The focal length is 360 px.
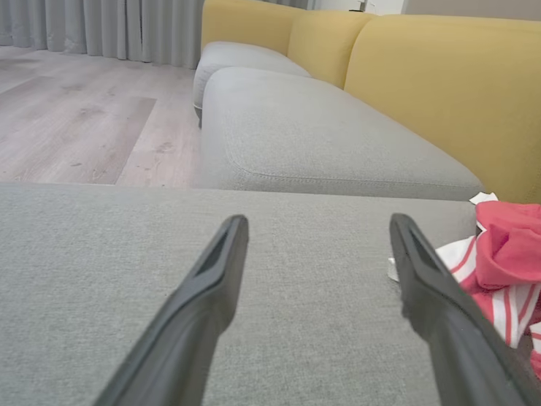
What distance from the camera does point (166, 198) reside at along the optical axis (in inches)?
15.34

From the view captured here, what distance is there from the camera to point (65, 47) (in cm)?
327.7

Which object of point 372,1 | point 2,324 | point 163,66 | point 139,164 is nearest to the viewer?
point 2,324

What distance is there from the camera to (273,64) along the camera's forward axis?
1852 millimetres

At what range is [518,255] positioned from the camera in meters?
0.23

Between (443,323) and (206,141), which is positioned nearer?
(443,323)

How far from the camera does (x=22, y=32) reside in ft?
10.43

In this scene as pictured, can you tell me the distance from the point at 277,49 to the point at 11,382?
9.231ft

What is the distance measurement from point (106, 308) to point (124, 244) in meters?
0.08

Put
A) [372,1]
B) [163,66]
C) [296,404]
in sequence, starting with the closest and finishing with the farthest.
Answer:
[296,404] < [372,1] < [163,66]

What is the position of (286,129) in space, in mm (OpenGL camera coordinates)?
(35, 150, -730)

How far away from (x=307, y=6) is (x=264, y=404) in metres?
3.79

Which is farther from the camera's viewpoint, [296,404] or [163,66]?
[163,66]

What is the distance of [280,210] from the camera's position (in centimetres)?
38.4

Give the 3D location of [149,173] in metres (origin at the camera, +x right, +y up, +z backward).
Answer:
(-0.414, 0.103, -1.301)

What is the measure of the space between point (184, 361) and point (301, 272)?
0.734 feet

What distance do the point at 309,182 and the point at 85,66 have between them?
2.83m

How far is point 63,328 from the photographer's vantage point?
0.22 m

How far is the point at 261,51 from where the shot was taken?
7.577ft

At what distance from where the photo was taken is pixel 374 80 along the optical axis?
131.6cm

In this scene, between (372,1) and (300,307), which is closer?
(300,307)

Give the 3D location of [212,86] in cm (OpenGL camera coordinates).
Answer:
(-19.4, 40.3, -126.2)

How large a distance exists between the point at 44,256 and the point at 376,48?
4.436 ft
